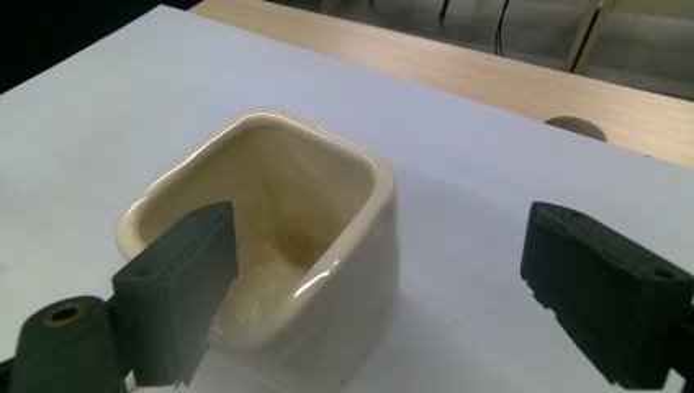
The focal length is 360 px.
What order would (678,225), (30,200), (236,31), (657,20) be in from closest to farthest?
(678,225) < (30,200) < (236,31) < (657,20)

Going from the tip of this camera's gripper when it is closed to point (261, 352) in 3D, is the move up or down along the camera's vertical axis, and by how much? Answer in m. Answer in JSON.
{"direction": "down", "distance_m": 0.036}

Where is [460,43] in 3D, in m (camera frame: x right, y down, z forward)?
(0.481, -0.641, 1.489)

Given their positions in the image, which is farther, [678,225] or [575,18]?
[575,18]

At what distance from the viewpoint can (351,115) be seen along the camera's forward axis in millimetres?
306

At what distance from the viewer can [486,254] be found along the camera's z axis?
0.701 ft

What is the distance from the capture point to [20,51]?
23.75 inches

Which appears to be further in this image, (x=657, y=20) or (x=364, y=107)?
(x=657, y=20)

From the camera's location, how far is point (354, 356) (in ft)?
0.555

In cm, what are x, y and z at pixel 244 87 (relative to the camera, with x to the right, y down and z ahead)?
(-10.1, -10.7, 35.2)

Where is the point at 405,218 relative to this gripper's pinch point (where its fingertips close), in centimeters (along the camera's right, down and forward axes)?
(3.0, 0.8, 12.4)

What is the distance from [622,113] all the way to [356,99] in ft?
0.742

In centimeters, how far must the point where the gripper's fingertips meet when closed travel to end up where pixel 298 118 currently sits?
5.7

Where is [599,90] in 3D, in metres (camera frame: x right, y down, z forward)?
(0.228, -0.095, 0.318)

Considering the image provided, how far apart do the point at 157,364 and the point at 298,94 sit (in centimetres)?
29.7

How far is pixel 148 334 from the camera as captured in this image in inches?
2.50

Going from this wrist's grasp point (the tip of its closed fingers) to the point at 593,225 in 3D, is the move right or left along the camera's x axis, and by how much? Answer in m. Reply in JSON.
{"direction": "right", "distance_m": 0.047}

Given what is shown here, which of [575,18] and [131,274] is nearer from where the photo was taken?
[131,274]

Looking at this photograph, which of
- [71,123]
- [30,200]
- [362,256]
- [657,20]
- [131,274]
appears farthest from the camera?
[657,20]

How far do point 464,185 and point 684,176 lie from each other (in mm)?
139

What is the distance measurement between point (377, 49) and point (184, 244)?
379mm

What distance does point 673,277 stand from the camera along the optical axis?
60 mm

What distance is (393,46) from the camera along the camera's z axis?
0.402 meters

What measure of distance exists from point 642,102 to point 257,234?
0.336 m

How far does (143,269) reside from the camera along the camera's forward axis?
0.065 metres

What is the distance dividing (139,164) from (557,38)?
5.482 feet

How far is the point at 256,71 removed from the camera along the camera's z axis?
367mm
